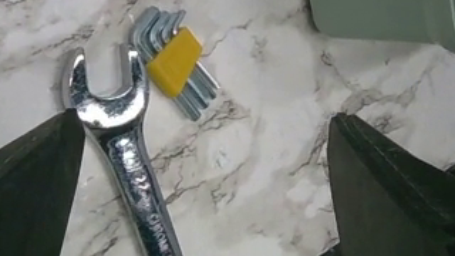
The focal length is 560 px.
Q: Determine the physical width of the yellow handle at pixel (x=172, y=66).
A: 0.020 metres
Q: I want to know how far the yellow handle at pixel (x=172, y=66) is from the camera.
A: 0.283 metres
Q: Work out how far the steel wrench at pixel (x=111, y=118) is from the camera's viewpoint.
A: 0.259 metres
